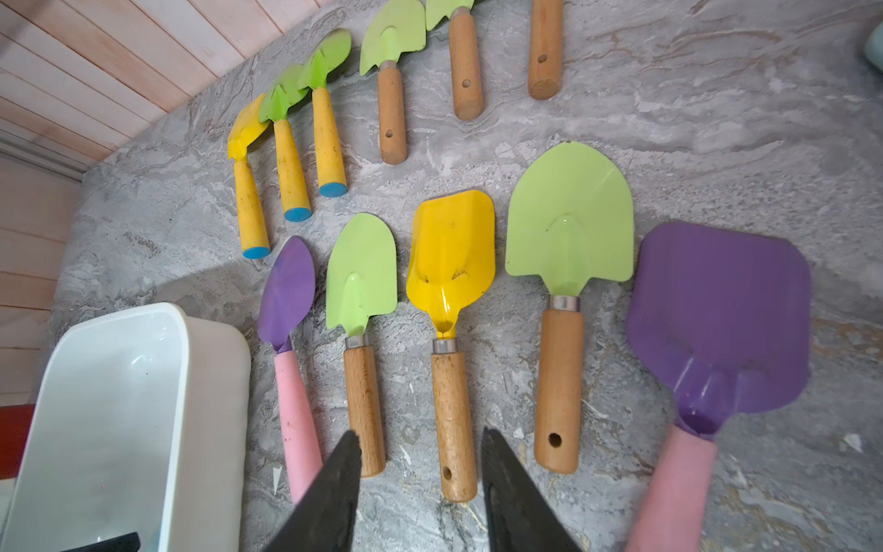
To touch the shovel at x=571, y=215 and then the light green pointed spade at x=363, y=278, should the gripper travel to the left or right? left
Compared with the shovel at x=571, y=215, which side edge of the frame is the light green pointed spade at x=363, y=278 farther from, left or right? right
